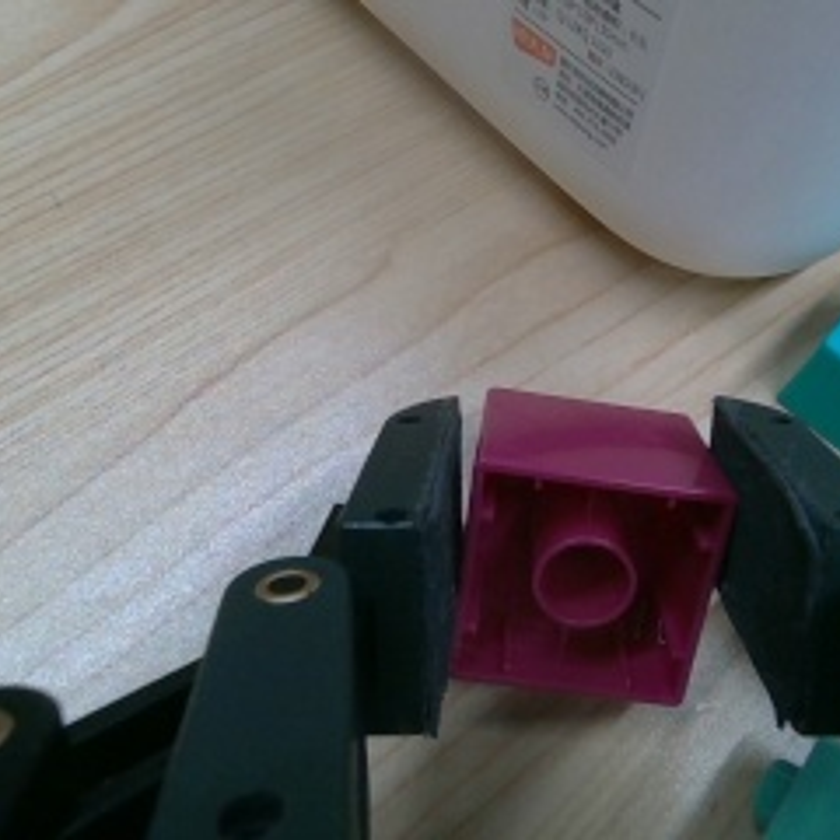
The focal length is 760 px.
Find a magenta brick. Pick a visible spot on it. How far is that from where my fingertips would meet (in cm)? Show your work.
Where the fingertips would meet: at (576, 471), depth ≈ 11.4 cm
Magenta brick: at (600, 495), depth ≈ 8.8 cm
Ahead = object depth - fingertip depth = 8.8 - 11.4 = -2.6 cm
Right of the fingertips ≈ 0.1 cm
Down from the fingertips ≈ 0.1 cm
Distance = √(ahead² + right² + down²) = √((-2.6)² + 0.1² + 0.1²) = 2.6 cm
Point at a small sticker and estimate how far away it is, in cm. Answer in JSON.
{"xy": [586, 43], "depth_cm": 10.7}
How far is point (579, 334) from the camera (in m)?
0.136
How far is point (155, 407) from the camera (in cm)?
12.1
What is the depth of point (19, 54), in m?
0.152
